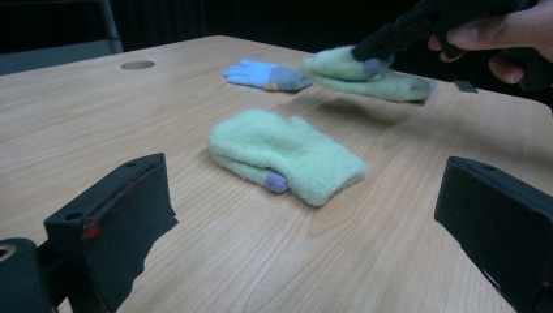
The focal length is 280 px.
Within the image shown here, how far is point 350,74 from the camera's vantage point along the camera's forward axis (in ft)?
0.874

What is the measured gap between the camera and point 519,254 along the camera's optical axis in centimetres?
6.8

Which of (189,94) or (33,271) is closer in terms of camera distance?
(33,271)

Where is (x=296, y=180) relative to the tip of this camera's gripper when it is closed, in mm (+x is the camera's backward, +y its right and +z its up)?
(-75, 4, -8)

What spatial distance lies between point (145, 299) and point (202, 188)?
0.082m

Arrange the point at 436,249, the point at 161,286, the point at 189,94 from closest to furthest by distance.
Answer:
the point at 161,286
the point at 436,249
the point at 189,94

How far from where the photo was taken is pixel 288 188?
197 mm

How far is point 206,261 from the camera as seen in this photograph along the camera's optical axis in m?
0.151

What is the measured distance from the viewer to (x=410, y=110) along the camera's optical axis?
32.7cm

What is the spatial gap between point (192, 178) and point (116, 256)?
0.148 m

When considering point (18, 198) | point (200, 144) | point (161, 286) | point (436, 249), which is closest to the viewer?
point (161, 286)

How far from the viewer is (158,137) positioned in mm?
257

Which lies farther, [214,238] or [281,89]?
[281,89]

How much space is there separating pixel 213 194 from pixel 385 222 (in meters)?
0.115

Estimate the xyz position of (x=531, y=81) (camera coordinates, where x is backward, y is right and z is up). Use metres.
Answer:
(-0.219, 0.199, 0.059)

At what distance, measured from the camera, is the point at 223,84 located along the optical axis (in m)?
0.378

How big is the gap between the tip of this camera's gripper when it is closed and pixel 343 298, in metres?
0.070

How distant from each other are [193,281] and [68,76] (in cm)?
38.8

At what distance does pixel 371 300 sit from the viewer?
0.136 m

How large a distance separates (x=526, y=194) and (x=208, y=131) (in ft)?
0.785

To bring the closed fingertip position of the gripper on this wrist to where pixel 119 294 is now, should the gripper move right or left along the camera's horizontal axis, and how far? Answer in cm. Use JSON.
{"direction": "left", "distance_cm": 4.6}

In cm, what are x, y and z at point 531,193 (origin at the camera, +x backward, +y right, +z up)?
(-6.9, 6.3, -0.9)

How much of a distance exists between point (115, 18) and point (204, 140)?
5.569 ft

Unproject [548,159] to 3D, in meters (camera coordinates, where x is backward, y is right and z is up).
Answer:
(-0.247, 0.239, -0.003)

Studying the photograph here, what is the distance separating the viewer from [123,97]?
333 millimetres

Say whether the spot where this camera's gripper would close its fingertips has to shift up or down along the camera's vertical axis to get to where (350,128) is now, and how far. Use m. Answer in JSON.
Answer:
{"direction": "up", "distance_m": 0.036}

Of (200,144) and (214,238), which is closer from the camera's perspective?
(214,238)
